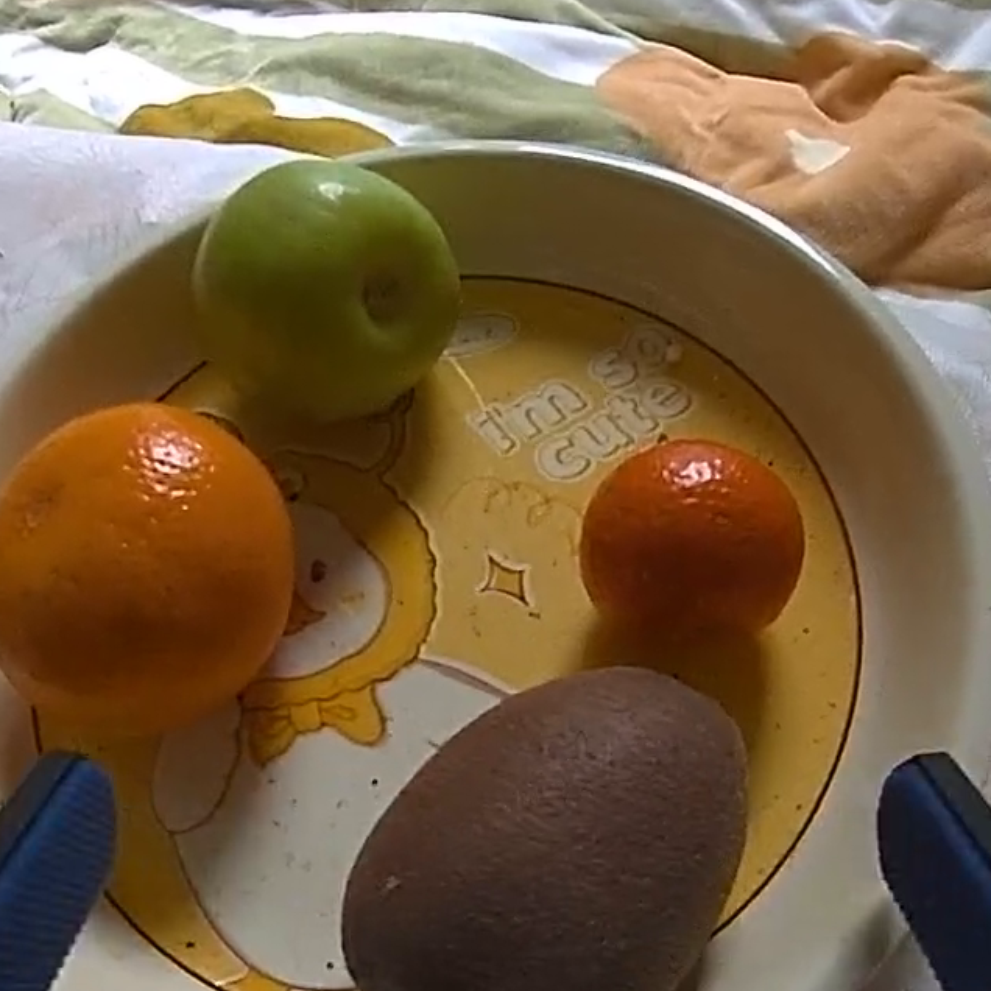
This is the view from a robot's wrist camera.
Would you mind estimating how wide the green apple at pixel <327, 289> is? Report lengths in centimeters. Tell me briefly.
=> Just about 5.3 cm.
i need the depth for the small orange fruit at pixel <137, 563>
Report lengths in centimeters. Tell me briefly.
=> 13.6 cm from the camera.
